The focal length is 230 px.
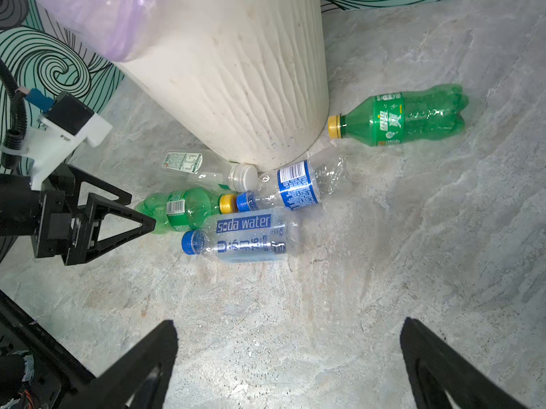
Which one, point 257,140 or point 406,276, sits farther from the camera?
point 257,140

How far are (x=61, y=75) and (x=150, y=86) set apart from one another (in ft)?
1.892

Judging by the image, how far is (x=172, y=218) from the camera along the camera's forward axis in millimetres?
338

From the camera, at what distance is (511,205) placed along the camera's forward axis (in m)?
0.238

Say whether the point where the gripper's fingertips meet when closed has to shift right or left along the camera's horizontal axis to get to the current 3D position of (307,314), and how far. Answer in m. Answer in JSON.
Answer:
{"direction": "right", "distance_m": 0.037}

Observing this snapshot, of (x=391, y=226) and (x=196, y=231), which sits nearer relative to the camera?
(x=391, y=226)

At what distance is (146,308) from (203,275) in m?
0.103

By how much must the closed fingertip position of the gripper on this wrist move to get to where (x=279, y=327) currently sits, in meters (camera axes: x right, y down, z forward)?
(0.004, 0.091, 0.189)

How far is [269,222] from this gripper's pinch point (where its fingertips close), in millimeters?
183

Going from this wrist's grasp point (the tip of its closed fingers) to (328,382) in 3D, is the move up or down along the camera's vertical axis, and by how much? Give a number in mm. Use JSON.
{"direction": "down", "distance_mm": 129}

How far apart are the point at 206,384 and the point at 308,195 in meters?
0.251

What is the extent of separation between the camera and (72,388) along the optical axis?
1.178 ft

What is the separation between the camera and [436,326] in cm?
22.7

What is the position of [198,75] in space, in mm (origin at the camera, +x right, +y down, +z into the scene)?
(-66, -109, 210)

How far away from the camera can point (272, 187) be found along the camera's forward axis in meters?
0.296

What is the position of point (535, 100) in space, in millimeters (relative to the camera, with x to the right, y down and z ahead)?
(329, -123, 265)

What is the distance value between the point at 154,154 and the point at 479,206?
550 mm

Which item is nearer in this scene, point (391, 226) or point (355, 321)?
point (355, 321)

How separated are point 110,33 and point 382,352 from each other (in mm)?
355

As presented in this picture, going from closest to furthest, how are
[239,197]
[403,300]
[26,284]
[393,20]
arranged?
[403,300] < [239,197] < [393,20] < [26,284]

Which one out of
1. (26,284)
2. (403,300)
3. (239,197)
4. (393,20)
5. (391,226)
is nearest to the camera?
(403,300)

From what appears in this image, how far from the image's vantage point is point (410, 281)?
0.818 feet

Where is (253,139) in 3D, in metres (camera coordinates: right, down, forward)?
(-0.023, -0.079, 0.299)

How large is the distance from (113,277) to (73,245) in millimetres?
203

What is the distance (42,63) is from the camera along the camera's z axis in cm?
57.1

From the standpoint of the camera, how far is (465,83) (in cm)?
30.6

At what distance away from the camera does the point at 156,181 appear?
46.2 cm
